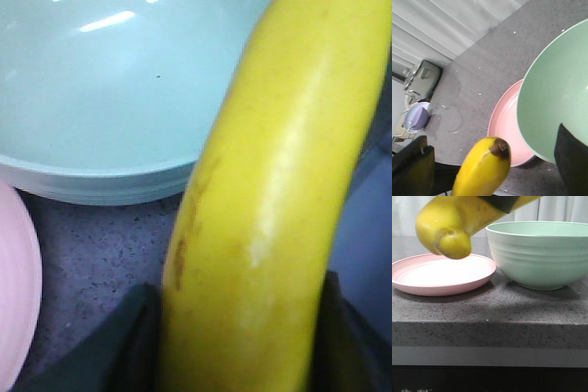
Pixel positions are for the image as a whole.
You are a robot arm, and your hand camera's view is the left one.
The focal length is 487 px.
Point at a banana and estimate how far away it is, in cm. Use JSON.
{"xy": [264, 229], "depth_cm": 10.2}
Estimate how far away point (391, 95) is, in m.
0.343
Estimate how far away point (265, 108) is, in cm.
10.8
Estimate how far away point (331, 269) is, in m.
0.278
